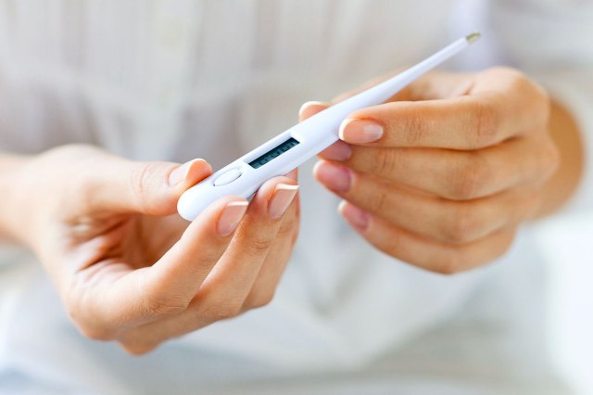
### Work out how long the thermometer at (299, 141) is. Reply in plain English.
A ruler laid along the thermometer at (299, 141) would read about 12.3 centimeters.

